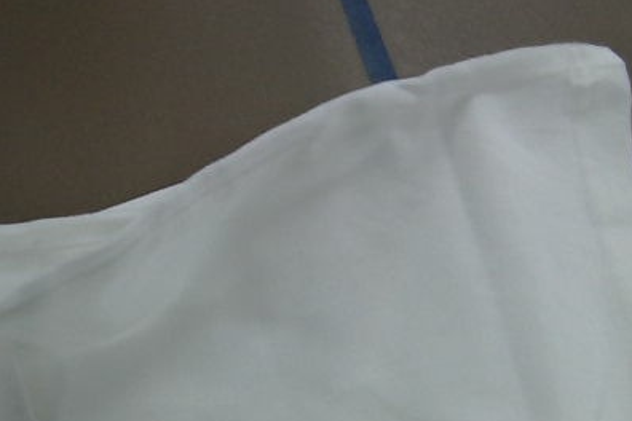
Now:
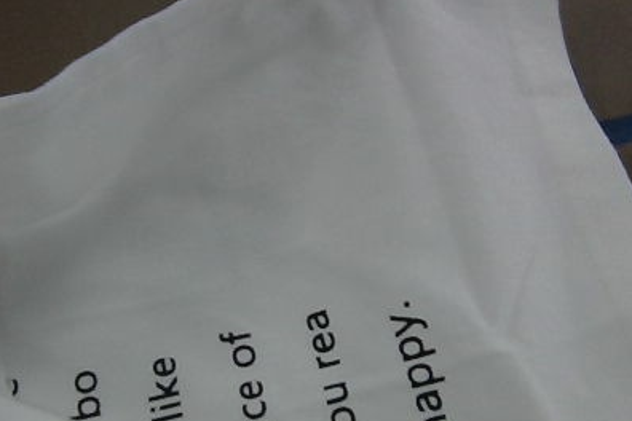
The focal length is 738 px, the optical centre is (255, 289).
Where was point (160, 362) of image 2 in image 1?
out of view
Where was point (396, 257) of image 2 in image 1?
[460, 399]
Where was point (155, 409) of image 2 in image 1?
out of view
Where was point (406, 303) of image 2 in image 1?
out of view
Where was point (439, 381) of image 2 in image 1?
out of view
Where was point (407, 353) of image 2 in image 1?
out of view
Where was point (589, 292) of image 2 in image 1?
out of view
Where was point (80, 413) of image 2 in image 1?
out of view
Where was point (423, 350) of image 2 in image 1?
out of view
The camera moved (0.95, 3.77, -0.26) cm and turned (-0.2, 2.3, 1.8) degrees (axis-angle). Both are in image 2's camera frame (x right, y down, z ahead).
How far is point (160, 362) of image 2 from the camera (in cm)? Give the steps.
Match in image 1: out of view, so can't triangulate
Depth ≈ 21.0 cm
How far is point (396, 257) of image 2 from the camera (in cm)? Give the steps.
Match in image 1: (460, 399)
Lens distortion: small
Corrected for the turn = (460, 399) rotated by (0.2, -2.3, -1.8) degrees = (432, 389)
Parallax in y = 389 − 257 = 132 px
Pixels from centre = 389 − 289 = 100 px
Depth = (focal length × move down − pixels from centre × move ahead) ÷ parallax = (738 × 3.77 − 100 × (-0.26)) ÷ 132 = (2782.26 − (-26)) ÷ 132 = 2808.26 ÷ 132 = 21.3 cm
